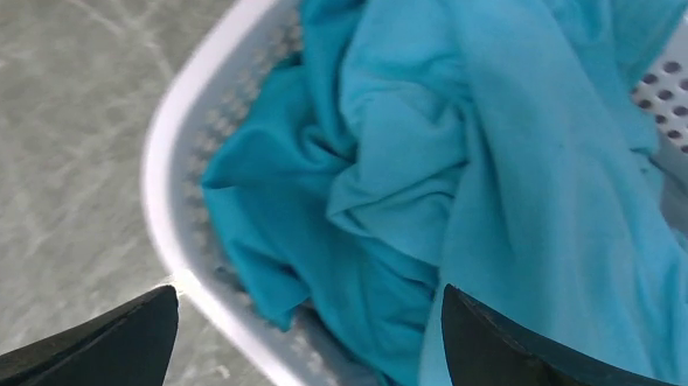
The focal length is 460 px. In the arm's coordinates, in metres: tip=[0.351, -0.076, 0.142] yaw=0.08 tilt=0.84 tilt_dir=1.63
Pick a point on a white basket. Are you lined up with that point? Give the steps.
White basket: pixel (209, 98)
Going straight down, the gripper lands at: (311, 278)
Offset right in the picture ≈ -0.043 m
Offset up in the picture ≈ 0.080 m
Picture right, in the arm's axes = (cos(yaw), sin(yaw)) = (cos(0.08), sin(0.08)) = (0.997, 0.080)
Picture up, in the arm's axes = (-sin(yaw), cos(yaw)) = (-0.080, 0.997)
Move = offset right × picture right + offset up × picture up = -0.043 × (0.997, 0.080) + 0.080 × (-0.080, 0.997) = (-0.049, 0.076) m
Target = tip + move = (0.351, -0.076) + (-0.049, 0.076) = (0.302, 0.000) m
Distance to move = √((-0.049)² + 0.076²) = 0.090 m
Lined up (within 0.02 m)? 0.090 ≥ 0.02, so no
